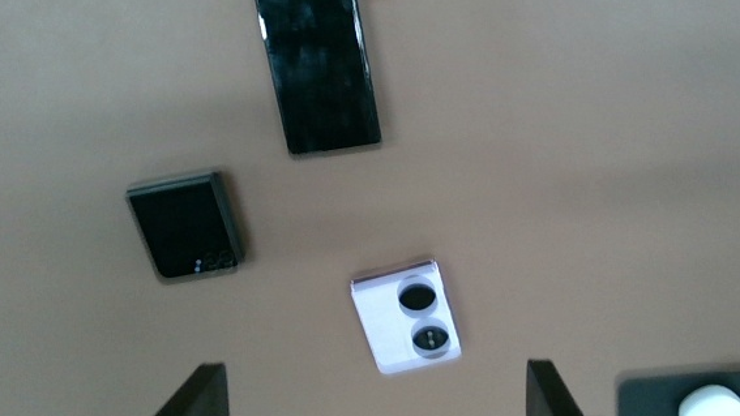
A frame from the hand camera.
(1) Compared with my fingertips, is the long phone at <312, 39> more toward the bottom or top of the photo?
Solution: Top.
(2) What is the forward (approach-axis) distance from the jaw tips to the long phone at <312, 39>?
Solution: 22.2 cm.
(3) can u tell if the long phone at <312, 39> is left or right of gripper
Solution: Left.
